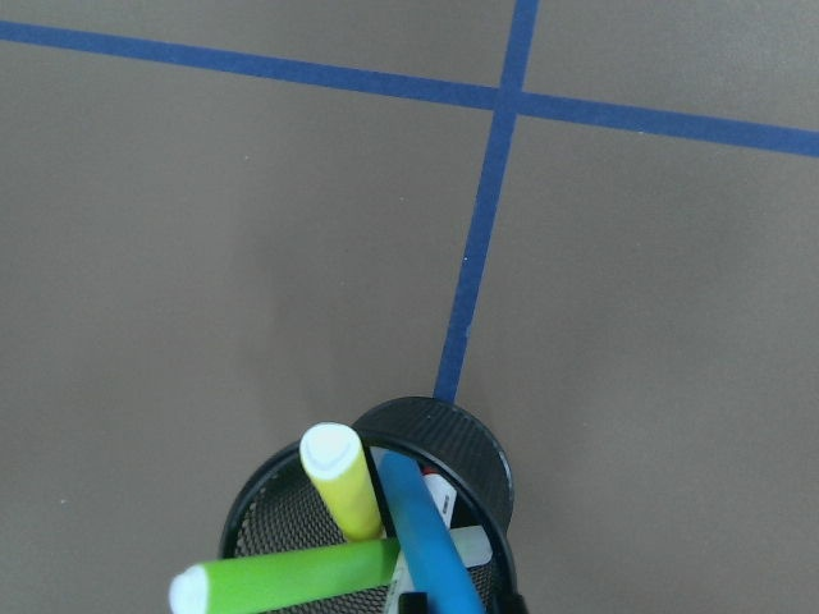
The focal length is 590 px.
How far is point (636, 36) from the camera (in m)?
0.25
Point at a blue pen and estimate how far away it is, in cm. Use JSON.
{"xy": [439, 574], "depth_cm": 15.9}
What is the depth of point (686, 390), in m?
0.24
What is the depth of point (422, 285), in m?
0.27
